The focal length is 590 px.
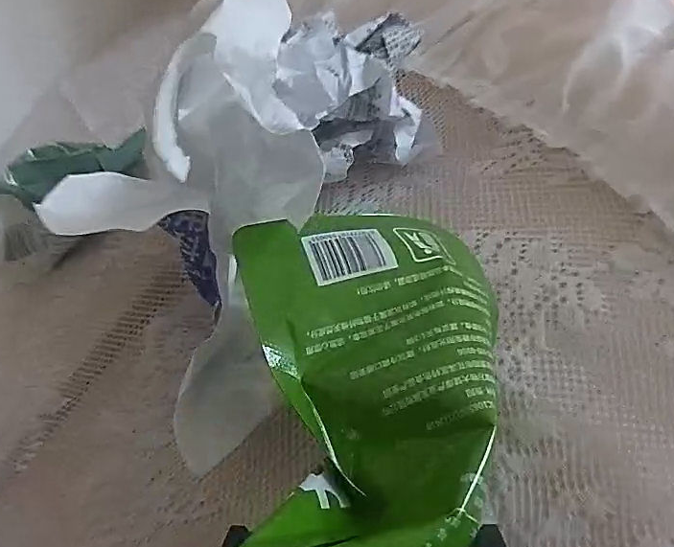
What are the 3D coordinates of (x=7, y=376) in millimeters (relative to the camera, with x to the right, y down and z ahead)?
(-149, 40, 235)

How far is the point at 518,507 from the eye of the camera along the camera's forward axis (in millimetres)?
129

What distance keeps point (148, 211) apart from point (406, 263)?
0.229ft

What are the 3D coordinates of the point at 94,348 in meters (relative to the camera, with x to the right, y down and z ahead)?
(-0.095, 0.026, 0.216)

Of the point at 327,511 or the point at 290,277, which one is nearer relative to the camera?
the point at 327,511

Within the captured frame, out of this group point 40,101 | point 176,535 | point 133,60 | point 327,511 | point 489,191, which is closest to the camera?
point 327,511

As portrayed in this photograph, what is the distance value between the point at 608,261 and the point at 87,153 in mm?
197

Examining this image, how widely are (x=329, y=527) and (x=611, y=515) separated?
0.071 metres

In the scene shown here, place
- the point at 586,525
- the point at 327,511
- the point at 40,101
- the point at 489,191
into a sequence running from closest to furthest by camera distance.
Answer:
the point at 327,511
the point at 586,525
the point at 489,191
the point at 40,101

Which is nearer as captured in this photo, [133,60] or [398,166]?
[398,166]

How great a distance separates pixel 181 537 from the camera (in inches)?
6.28

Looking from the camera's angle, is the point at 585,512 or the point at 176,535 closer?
the point at 585,512

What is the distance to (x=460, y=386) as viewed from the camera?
110 millimetres

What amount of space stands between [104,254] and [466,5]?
18.2 centimetres

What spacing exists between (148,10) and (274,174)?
35.1 centimetres

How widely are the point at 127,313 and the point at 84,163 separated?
66 mm

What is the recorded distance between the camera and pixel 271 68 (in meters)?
0.156

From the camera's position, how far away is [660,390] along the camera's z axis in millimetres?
130

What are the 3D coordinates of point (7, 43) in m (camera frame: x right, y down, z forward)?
(-0.243, -0.184, 0.371)

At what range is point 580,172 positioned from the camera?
0.172 meters

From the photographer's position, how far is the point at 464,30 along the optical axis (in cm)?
21.4

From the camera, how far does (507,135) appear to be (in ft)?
0.624

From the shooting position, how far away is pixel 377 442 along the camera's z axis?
4.23 inches
